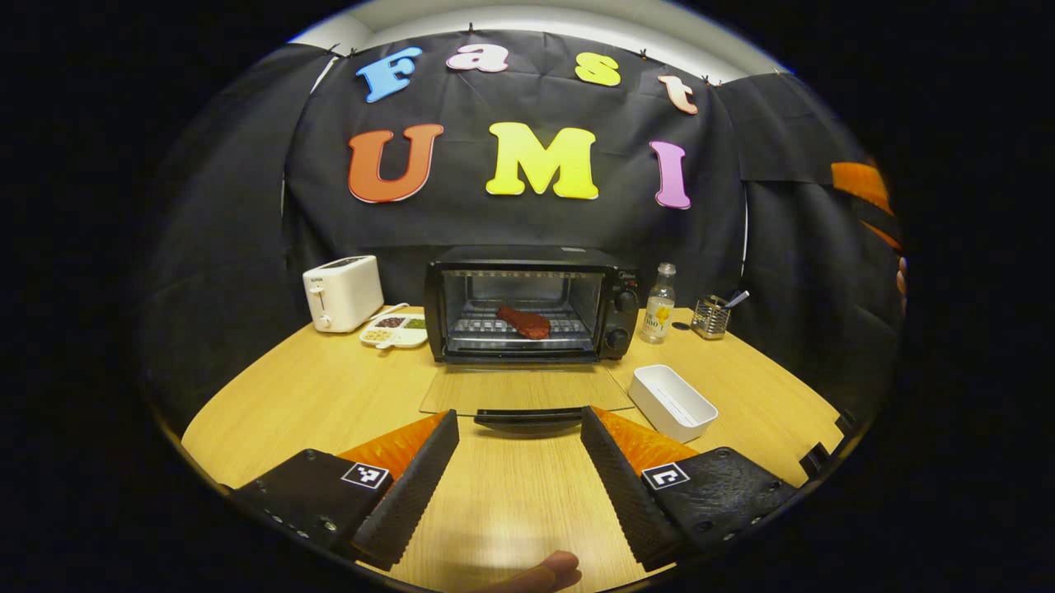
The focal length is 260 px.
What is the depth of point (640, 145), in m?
0.671
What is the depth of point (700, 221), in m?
0.752
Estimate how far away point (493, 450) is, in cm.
25.6
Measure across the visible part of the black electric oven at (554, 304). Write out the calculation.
True span: about 32.8 cm
Edges: (424, 304), (639, 304)
Span in pixels = 639 - 424 = 215 px
